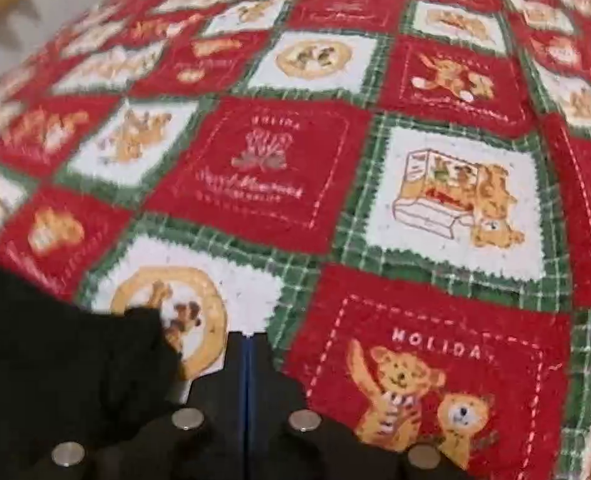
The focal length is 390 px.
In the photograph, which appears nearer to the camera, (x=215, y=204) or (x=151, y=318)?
(x=151, y=318)

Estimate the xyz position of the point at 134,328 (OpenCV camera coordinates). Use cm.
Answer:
(-5.4, 3.0, 12.0)

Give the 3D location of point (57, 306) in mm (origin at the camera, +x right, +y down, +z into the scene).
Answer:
(-93, 26, 128)

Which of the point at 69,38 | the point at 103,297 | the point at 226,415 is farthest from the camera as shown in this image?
the point at 69,38

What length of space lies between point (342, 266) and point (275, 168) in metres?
0.062

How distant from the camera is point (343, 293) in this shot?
0.129 metres

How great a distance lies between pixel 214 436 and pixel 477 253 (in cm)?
10.7

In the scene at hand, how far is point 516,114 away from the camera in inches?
6.92

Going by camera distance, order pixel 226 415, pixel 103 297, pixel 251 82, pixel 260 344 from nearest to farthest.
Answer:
pixel 226 415 → pixel 260 344 → pixel 103 297 → pixel 251 82

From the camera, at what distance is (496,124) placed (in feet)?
0.567

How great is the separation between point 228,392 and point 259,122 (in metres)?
0.147

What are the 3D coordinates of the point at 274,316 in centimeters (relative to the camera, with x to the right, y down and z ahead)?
(-0.7, 2.6, 12.7)

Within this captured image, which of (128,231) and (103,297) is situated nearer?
(103,297)

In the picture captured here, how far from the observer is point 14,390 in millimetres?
108

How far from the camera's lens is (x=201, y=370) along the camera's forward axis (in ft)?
0.385

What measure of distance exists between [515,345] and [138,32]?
45.6cm

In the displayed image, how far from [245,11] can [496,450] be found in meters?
0.382

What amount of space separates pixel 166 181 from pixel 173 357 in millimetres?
95

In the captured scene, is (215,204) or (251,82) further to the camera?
(251,82)

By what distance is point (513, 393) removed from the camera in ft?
0.316

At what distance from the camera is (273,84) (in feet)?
0.734

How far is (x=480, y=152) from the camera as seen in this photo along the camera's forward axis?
162 mm

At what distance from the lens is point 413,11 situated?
268mm
